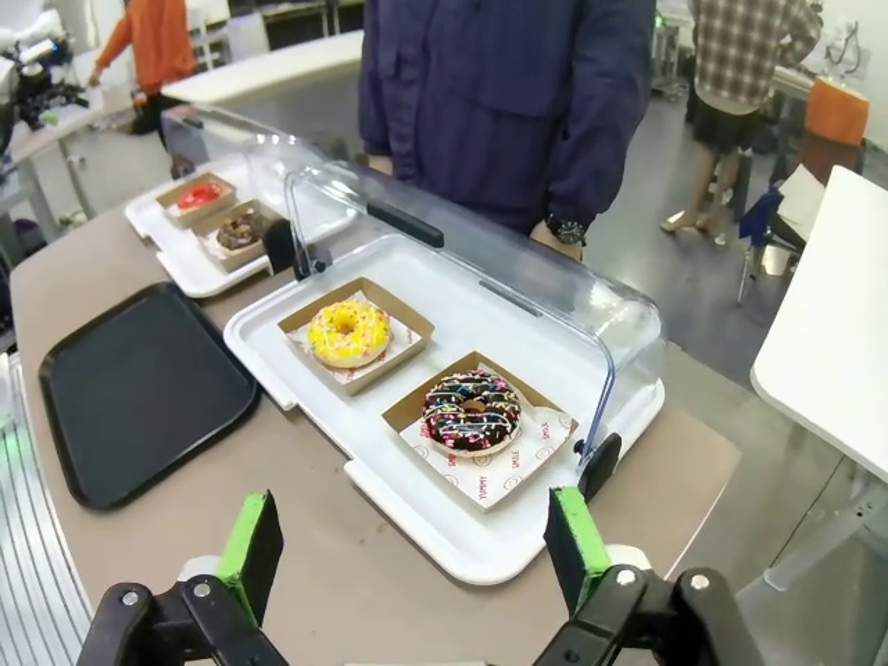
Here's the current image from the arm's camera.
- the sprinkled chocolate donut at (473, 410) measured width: 88 mm
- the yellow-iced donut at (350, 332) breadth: 94 mm
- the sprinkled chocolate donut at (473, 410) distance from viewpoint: 479 mm
